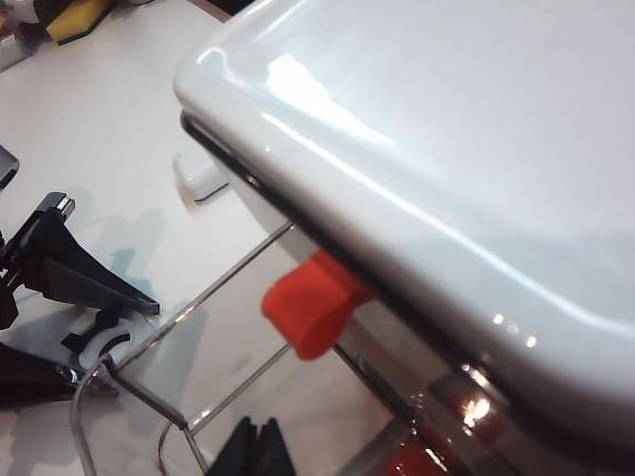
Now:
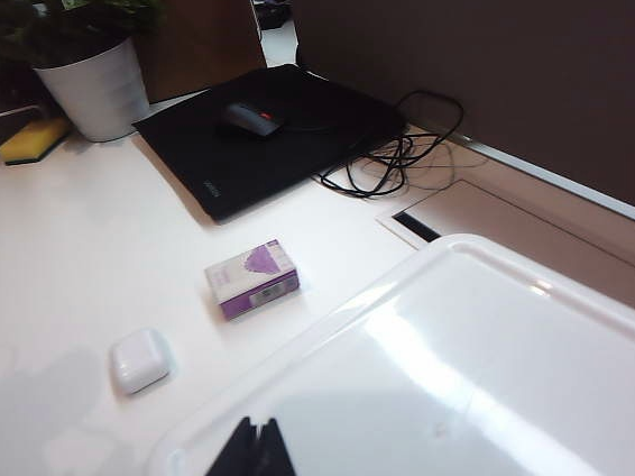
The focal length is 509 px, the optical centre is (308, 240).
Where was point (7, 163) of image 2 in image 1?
[59, 43]
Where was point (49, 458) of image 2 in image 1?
[125, 269]
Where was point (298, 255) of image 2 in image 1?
hidden
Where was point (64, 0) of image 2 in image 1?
out of view
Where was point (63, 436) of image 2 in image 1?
[137, 248]
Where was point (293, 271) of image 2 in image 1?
hidden
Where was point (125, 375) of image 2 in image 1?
[189, 180]
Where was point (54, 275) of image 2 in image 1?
[113, 122]
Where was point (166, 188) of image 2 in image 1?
[216, 24]
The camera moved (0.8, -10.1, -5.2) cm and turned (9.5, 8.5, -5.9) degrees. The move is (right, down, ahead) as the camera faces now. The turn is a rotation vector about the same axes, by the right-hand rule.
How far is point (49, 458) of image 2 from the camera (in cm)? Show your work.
Match in image 1: (125, 269)
Lens distortion: small
Corrected for the turn = (125, 269) rotated by (-9.5, -8.5, 5.9) degrees = (22, 335)
Shift in y = 335 − 458 = -123 px
Pixels from centre = 335 − 240 = 95 px
Depth = (focal length × move down − pixels from centre × move ahead) ÷ shift = (509 × (-10.1) − 95 × (-5.2)) ÷ (-123) = (-5140.9 − (-494)) ÷ (-123) = -4646.9 ÷ (-123) = 37.8 cm
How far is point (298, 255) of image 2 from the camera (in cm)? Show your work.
Match in image 1: hidden, so can't triangulate
Depth by eye ≈ 50.9 cm
